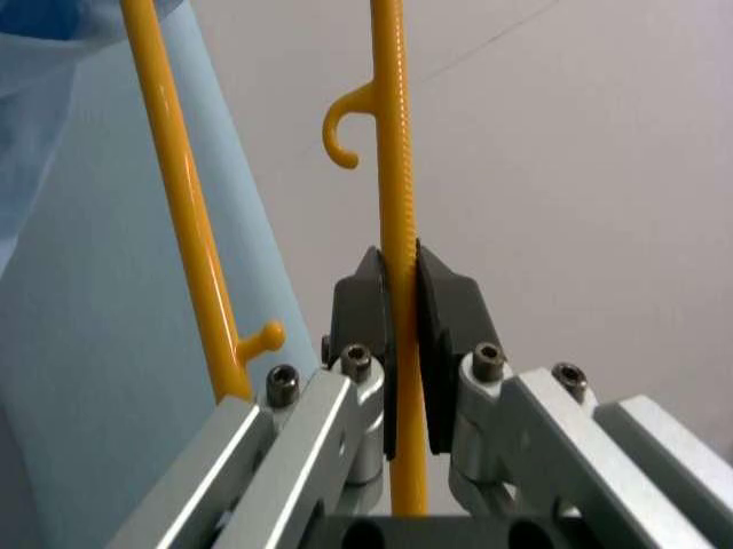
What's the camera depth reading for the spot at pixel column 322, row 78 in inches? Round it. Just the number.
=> 24
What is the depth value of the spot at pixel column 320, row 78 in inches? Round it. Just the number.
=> 24
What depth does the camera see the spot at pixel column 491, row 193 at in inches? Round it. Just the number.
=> 24
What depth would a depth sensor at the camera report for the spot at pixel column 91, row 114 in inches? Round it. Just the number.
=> 22
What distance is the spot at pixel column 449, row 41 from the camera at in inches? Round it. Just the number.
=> 24
